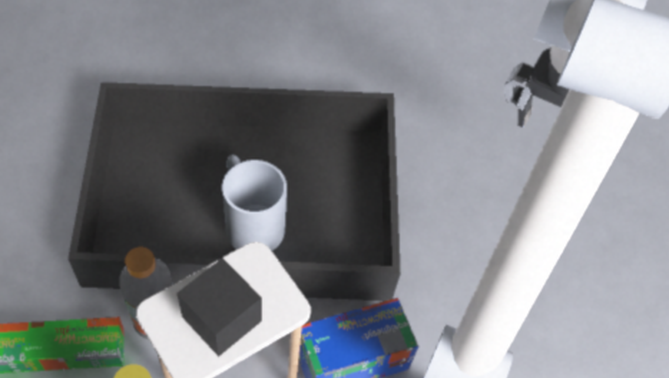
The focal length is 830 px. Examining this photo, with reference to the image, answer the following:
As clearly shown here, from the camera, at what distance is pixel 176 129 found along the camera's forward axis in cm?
112.5

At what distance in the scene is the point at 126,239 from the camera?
40.48 inches

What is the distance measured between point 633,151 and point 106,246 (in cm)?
70.8

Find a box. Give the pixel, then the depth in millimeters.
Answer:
(355, 347), 901 millimeters

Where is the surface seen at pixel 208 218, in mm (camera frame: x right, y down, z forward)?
(-161, 37, 1054)

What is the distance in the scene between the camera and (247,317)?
0.72 m

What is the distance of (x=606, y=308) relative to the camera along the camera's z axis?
3.386 ft

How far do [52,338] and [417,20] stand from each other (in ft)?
2.30

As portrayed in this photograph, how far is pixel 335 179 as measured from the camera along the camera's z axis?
1100 mm

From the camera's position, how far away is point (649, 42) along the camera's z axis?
52.6cm

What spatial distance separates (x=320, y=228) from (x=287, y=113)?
0.543 ft

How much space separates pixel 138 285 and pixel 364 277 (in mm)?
260

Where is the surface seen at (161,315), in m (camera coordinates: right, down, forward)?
(-0.160, 0.117, 0.755)

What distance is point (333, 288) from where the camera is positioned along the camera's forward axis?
0.99 m

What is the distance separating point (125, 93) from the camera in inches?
42.33
